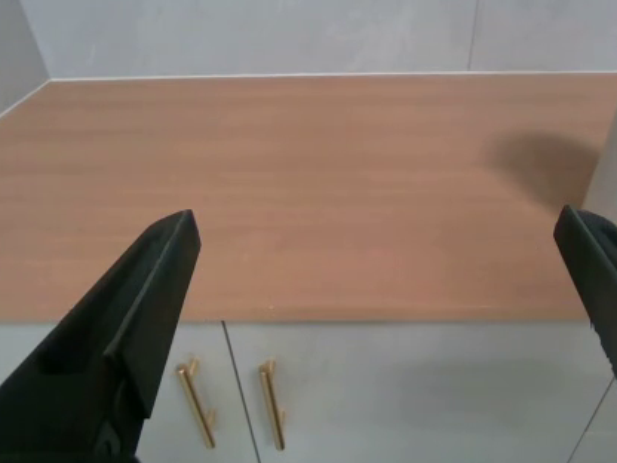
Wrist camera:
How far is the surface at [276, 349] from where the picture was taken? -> 48 centimetres.
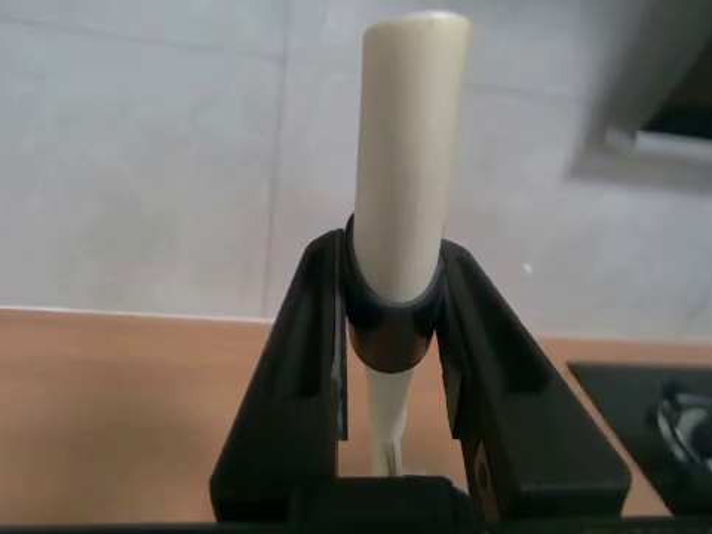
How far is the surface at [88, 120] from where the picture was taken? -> 60 centimetres.
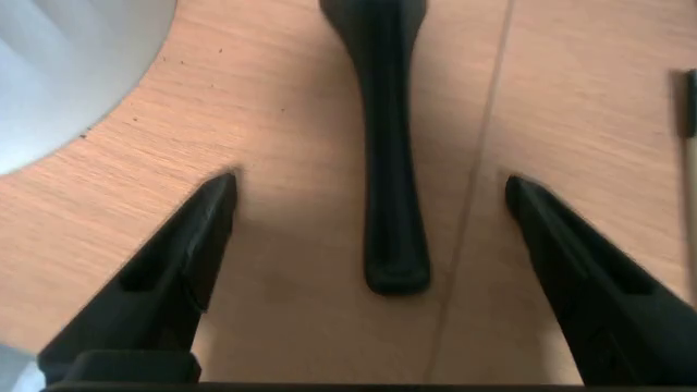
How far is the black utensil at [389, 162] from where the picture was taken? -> 13 centimetres.
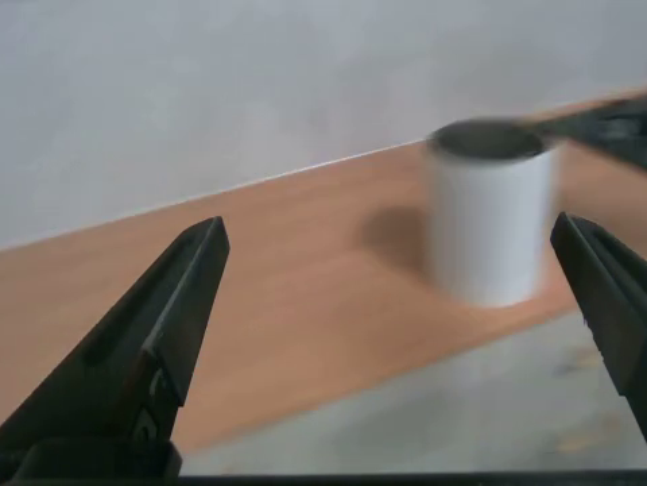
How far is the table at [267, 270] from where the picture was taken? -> 71 centimetres.
